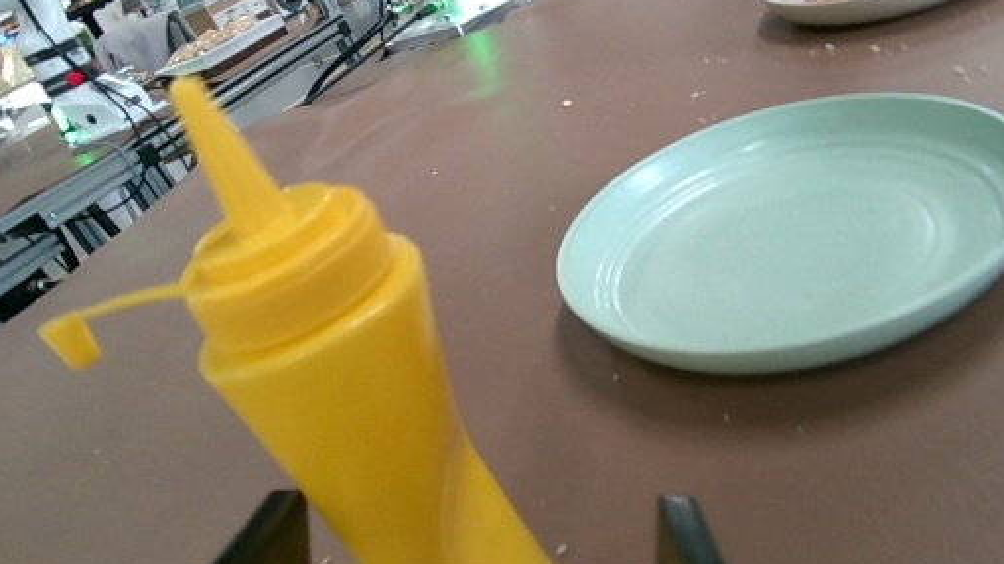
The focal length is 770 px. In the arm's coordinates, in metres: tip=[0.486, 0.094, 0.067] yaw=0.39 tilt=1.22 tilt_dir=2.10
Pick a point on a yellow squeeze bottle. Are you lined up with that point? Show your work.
Yellow squeeze bottle: at (306, 296)
Spot straight below the gripper: (487, 523)
Offset right in the image ≈ -0.002 m
Offset up in the image ≈ -0.008 m (measured parallel to the ground, though from here the point appears above the landing spot)
Image right, in the arm's axes = (cos(yaw), sin(yaw)) = (cos(0.39), sin(0.39)) = (0.925, 0.380)
Image up, in the arm's axes = (-sin(yaw), cos(yaw)) = (-0.380, 0.925)
Move = offset right × image right + offset up × image up = -0.002 × (0.925, 0.380) + (-0.008) × (-0.380, 0.925) = (0.001, -0.008) m
New position = tip + move = (0.486, 0.094) + (0.001, -0.008) = (0.487, 0.086) m
Length of the move = √(0.001² + (-0.008)²) = 0.008 m
Lined up (within 0.02 m)? 0.008 < 0.02, so yes
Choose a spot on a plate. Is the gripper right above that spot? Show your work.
Plate: at (801, 233)
Spot straight below the gripper: (487, 523)
Offset right in the image ≈ 0.112 m
Offset up in the image ≈ 0.182 m
Image right, in the arm's axes = (cos(yaw), sin(yaw)) = (cos(0.39), sin(0.39)) = (0.925, 0.380)
Image up, in the arm's axes = (-sin(yaw), cos(yaw)) = (-0.380, 0.925)
Move = offset right × image right + offset up × image up = 0.112 × (0.925, 0.380) + 0.182 × (-0.380, 0.925) = (0.034, 0.211) m
New position = tip + move = (0.486, 0.094) + (0.034, 0.211) = (0.520, 0.305) m
Length of the move = √(0.034² + 0.211²) = 0.214 m
Lined up (within 0.02 m)? 0.214 ≥ 0.02, so no
